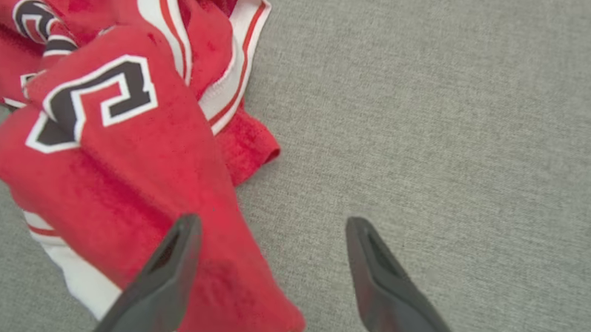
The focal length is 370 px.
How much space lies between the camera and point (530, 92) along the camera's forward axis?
0.212 meters

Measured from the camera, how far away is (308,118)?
0.654 feet

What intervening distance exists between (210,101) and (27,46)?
0.370 ft

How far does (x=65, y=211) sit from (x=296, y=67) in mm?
148

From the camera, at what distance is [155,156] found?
113 mm

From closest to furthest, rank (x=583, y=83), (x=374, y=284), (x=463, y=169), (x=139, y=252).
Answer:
(x=374, y=284)
(x=139, y=252)
(x=463, y=169)
(x=583, y=83)

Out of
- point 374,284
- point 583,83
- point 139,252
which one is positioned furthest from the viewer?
point 583,83

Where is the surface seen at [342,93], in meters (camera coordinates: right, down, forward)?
(0.025, -0.039, 0.206)

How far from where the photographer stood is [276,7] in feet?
0.766

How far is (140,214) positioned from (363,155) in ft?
0.389

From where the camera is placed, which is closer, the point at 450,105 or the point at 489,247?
the point at 489,247

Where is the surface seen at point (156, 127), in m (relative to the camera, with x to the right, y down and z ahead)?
(-0.046, -0.013, 0.116)

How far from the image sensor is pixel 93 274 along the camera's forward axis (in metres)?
0.159

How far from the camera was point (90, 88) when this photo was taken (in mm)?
113

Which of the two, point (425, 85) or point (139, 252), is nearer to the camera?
point (139, 252)

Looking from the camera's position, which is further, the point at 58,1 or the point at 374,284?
the point at 58,1

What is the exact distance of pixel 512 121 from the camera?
0.669 ft

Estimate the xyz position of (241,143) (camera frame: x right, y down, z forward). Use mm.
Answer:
(-26, -11, 173)

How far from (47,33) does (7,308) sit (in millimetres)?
139

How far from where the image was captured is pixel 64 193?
0.104 m

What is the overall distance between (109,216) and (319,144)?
4.50 inches

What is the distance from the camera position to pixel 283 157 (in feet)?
0.624

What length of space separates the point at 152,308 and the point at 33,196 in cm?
6.5
